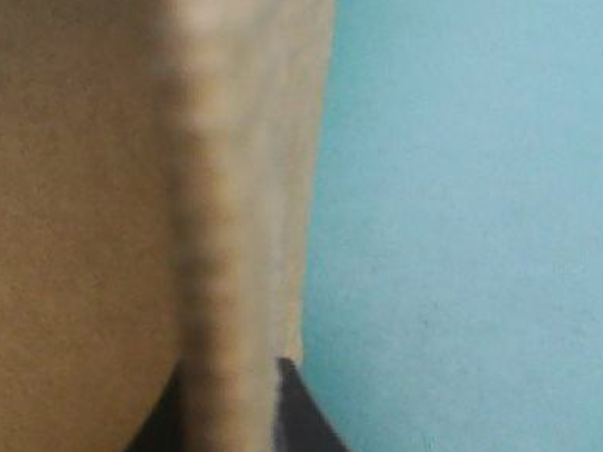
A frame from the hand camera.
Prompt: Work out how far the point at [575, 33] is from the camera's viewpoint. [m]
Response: 0.421 m

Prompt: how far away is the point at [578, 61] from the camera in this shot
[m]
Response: 0.415 m

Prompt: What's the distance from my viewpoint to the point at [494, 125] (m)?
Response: 0.406 m

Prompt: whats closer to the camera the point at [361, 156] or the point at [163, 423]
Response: The point at [163, 423]

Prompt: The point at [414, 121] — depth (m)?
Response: 0.410 m

